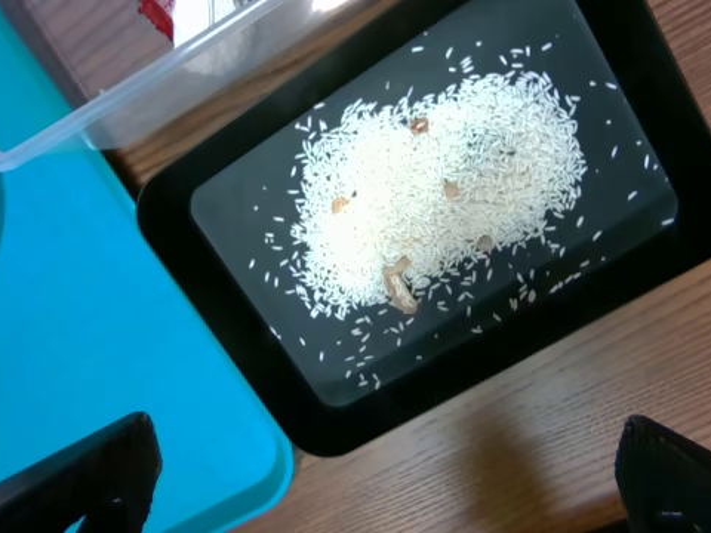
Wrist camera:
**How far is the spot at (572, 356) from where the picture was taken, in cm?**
29.4 cm

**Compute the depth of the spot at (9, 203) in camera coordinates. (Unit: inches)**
12.4 in

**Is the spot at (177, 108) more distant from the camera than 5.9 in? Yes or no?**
yes

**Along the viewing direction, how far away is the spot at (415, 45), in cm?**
26.3 cm

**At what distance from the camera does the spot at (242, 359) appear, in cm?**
28.7 cm

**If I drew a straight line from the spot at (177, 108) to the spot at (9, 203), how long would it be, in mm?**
135 mm

